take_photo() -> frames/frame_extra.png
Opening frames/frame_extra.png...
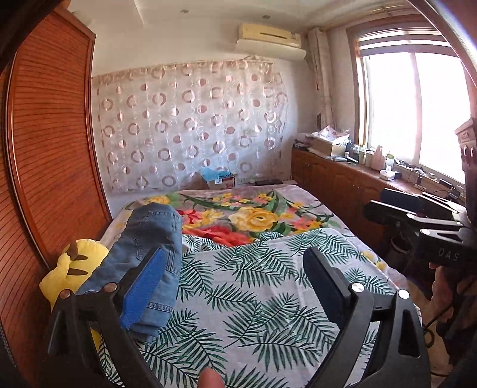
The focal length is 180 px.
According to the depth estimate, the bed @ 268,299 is 0.326 m from the camera.
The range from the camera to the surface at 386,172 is 1.100 m.
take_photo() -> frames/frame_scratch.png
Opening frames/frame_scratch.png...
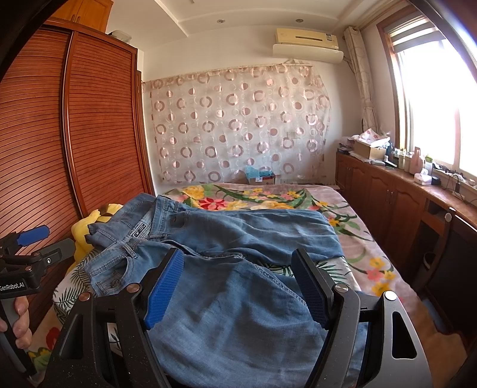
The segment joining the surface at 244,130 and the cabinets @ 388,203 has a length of 1.610 m.
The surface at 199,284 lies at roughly 0.196 m from the camera.
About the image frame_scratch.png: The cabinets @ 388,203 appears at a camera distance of 1.124 m.
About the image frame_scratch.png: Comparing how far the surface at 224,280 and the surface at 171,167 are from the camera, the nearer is the surface at 224,280.
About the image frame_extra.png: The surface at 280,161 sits 2.142 m from the camera.
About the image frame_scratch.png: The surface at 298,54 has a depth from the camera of 1.545 m.
